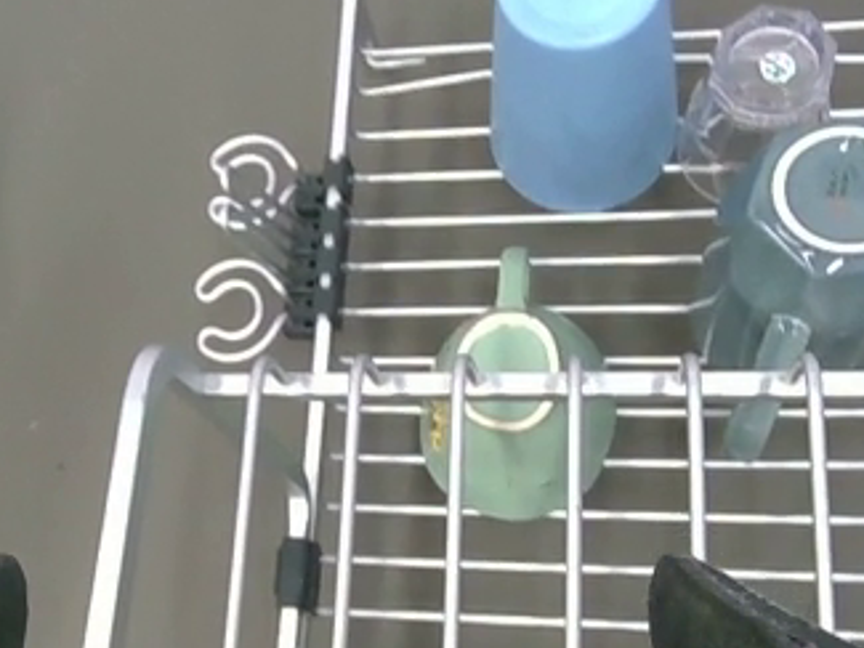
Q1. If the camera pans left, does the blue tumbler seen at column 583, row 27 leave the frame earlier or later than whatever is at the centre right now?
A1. earlier

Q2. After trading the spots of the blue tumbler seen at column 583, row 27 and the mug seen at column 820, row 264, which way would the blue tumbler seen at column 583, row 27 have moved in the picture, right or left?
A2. right

